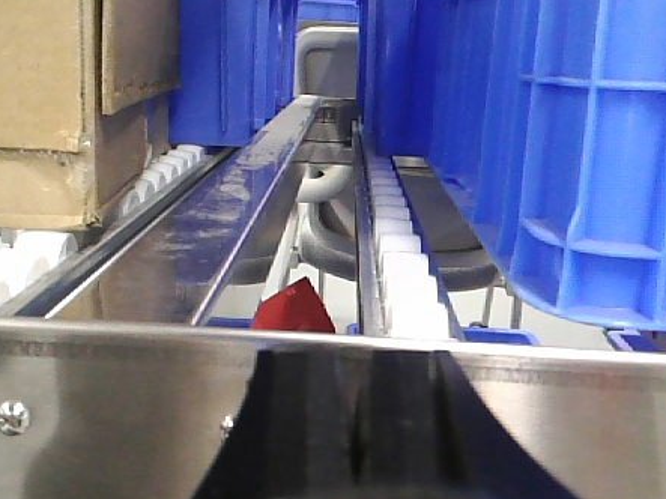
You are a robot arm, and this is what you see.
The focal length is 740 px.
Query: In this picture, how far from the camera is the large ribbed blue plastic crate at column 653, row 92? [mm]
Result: 239 millimeters
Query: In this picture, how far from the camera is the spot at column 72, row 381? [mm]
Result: 209 millimeters
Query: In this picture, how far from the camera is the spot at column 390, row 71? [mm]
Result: 677 millimeters
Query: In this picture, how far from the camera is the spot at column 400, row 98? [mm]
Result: 685 millimeters
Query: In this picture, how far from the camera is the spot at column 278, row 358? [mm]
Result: 106 millimeters
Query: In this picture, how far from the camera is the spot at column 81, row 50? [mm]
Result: 350 millimeters
